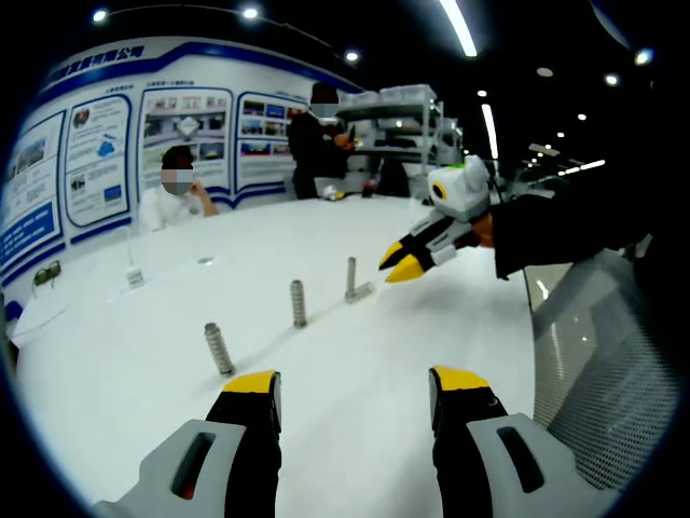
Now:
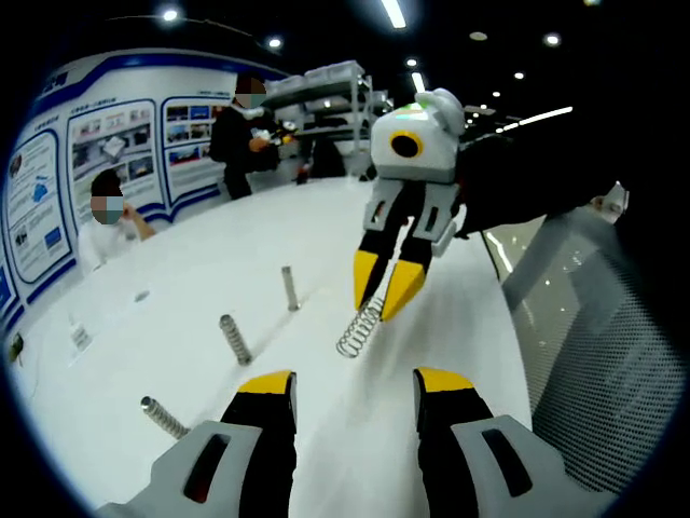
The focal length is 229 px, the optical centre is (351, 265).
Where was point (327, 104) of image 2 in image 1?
[398, 124]
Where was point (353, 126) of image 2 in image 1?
[421, 150]
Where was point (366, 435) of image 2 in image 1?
[391, 399]
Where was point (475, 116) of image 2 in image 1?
[540, 155]
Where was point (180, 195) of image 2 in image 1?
[246, 185]
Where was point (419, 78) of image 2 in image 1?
[489, 110]
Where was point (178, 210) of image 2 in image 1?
[241, 199]
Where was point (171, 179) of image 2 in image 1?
[240, 169]
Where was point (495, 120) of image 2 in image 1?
[558, 162]
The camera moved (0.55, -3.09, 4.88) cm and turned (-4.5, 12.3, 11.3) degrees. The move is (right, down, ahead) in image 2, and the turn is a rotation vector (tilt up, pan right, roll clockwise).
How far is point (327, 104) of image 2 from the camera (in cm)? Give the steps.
Same point in image 1: (398, 124)
Lens distortion: too large to triangulate
Estimated depth ~ 342.3 cm
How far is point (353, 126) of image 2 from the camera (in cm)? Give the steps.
Same point in image 1: (421, 150)
Lens distortion: too large to triangulate
Estimated depth ~ 198.7 cm
